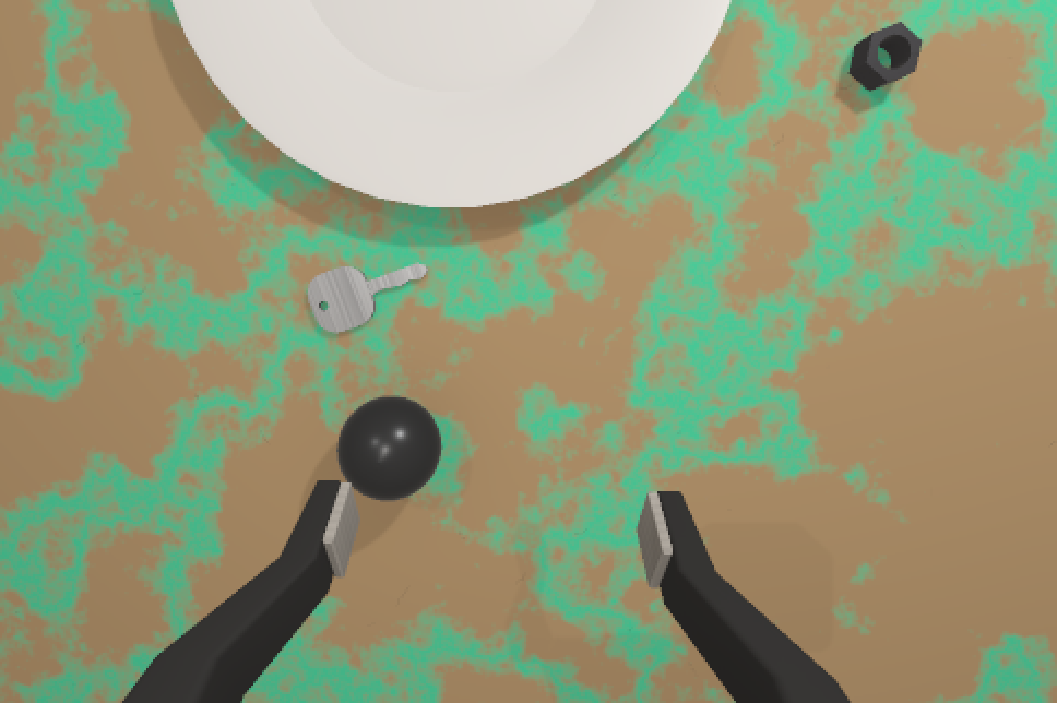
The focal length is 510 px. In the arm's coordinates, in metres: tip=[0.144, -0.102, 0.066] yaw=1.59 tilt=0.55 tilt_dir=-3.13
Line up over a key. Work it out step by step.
Key: at (352, 295)
Spot straight below the gripper: (500, 400)
Gap right in the picture ≈ -0.062 m
Gap up in the picture ≈ 0.043 m
Picture right, in the arm's axes = (cos(yaw), sin(yaw)) = (cos(1.59), sin(1.59)) = (-0.019, 1.000)
Picture up, in the arm's axes = (-sin(yaw), cos(yaw)) = (-1.000, -0.019)
Move = gap right * picture right + gap up * picture up = -0.062 * (-0.019, 1.000) + 0.043 * (-1.000, -0.019) = (-0.042, -0.063) m
Target = tip + move = (0.144, -0.102) + (-0.042, -0.063) = (0.102, -0.165) m
Length of the move = sqrt((-0.042)^2 + (-0.063)^2) = 0.076 m
Lined up to begin with (within 0.02 m)? 0.076 >= 0.02, so no
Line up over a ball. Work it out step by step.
Ball: at (389, 448)
Spot straight below the gripper: (500, 400)
Gap right in the picture ≈ -0.038 m
Gap up in the picture ≈ -0.009 m
Picture right, in the arm's axes = (cos(yaw), sin(yaw)) = (cos(1.59), sin(1.59)) = (-0.019, 1.000)
Picture up, in the arm's axes = (-sin(yaw), cos(yaw)) = (-1.000, -0.019)
Move = gap right * picture right + gap up * picture up = -0.038 * (-0.019, 1.000) + (-0.009) * (-1.000, -0.019) = (0.010, -0.038) m
Target = tip + move = (0.144, -0.102) + (0.010, -0.038) = (0.154, -0.140) m
Length of the move = sqrt(0.010^2 + (-0.038)^2) = 0.039 m
Lined up to begin with (within 0.02 m)? 0.039 >= 0.02, so no
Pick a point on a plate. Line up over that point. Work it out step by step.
Plate: at (450, 33)
Spot straight below the gripper: (500, 400)
Gap right in the picture ≈ -0.023 m
Gap up in the picture ≈ 0.147 m
Picture right, in the arm's axes = (cos(yaw), sin(yaw)) = (cos(1.59), sin(1.59)) = (-0.019, 1.000)
Picture up, in the arm's axes = (-sin(yaw), cos(yaw)) = (-1.000, -0.019)
Move = gap right * picture right + gap up * picture up = -0.023 * (-0.019, 1.000) + 0.147 * (-1.000, -0.019) = (-0.147, -0.026) m
Target = tip + move = (0.144, -0.102) + (-0.147, -0.026) = (-0.003, -0.128) m
Length of the move = sqrt((-0.147)^2 + (-0.026)^2) = 0.149 m
Lined up to begin with (within 0.02 m)? 0.149 >= 0.02, so no
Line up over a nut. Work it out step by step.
Nut: at (898, 55)
Spot straight below the gripper: (500, 400)
Gap right in the picture ≈ 0.153 m
Gap up in the picture ≈ 0.143 m
Picture right, in the arm's axes = (cos(yaw), sin(yaw)) = (cos(1.59), sin(1.59)) = (-0.019, 1.000)
Picture up, in the arm's axes = (-sin(yaw), cos(yaw)) = (-1.000, -0.019)
Move = gap right * picture right + gap up * picture up = 0.153 * (-0.019, 1.000) + 0.143 * (-1.000, -0.019) = (-0.146, 0.150) m
Target = tip + move = (0.144, -0.102) + (-0.146, 0.150) = (-0.002, 0.048) m
Length of the move = sqrt((-0.146)^2 + 0.150^2) = 0.209 m
Lined up to begin with (within 0.02 m)? 0.209 >= 0.02, so no
